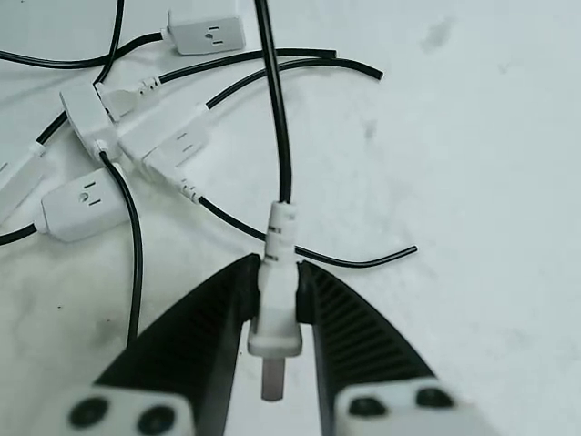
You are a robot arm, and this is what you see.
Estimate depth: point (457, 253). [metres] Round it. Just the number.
0.22
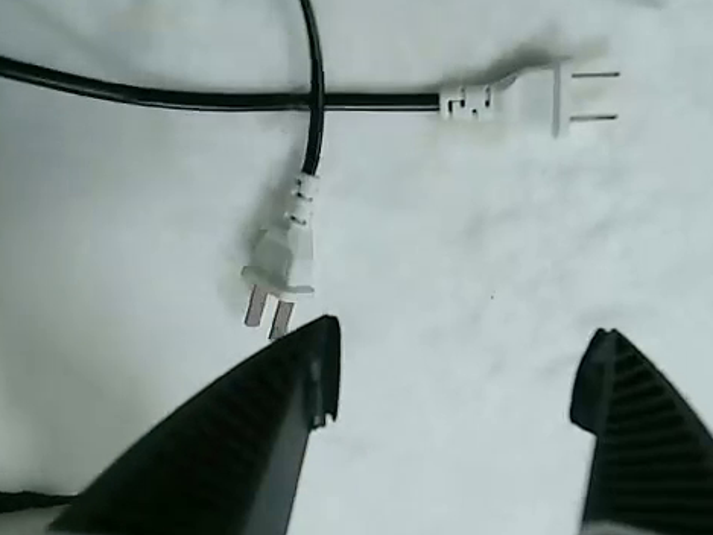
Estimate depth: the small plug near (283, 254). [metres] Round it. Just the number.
0.23
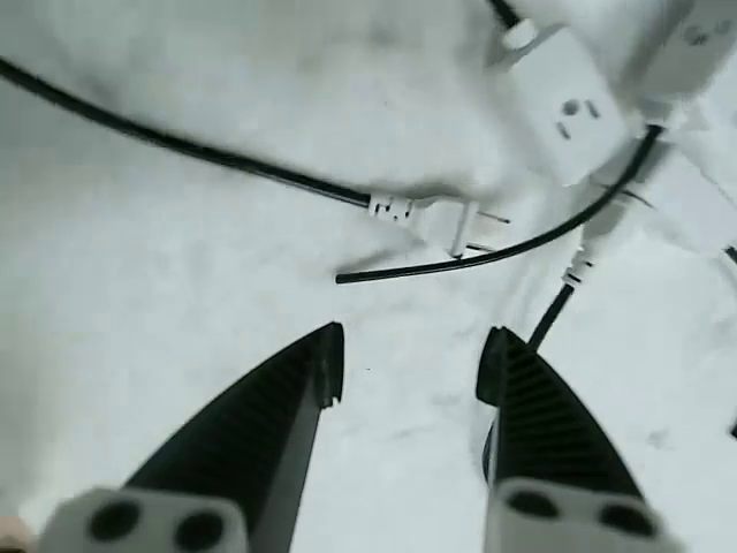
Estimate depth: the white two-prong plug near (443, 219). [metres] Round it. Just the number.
0.19
